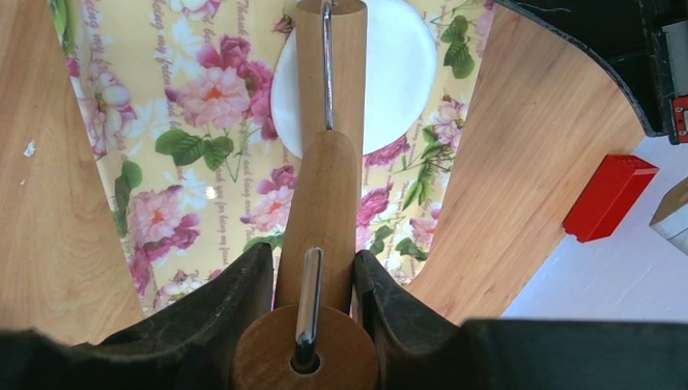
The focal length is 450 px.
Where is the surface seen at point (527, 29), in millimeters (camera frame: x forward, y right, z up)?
(302, 123, 110)

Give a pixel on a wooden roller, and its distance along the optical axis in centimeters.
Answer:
(319, 204), 14.5 centimeters

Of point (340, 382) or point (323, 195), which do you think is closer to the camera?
point (340, 382)

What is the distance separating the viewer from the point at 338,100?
19.1 cm

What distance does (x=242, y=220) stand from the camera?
0.828 ft

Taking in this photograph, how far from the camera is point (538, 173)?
428mm

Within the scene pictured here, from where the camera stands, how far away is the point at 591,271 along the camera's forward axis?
559mm

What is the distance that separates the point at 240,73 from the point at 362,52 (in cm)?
5.7

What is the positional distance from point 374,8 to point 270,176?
0.101 metres

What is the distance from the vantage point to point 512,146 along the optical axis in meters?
0.376

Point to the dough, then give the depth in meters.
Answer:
(401, 70), 0.234 meters

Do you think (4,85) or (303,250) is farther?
(4,85)

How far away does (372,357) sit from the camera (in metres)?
0.087

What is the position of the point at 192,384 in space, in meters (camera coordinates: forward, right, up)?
(0.067, -0.023, -0.029)

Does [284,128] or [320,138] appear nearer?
[320,138]

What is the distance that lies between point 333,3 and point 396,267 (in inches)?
9.52

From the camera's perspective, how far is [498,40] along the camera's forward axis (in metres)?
0.293

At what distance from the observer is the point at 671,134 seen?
0.631ft

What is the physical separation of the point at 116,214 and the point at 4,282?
2.60 inches
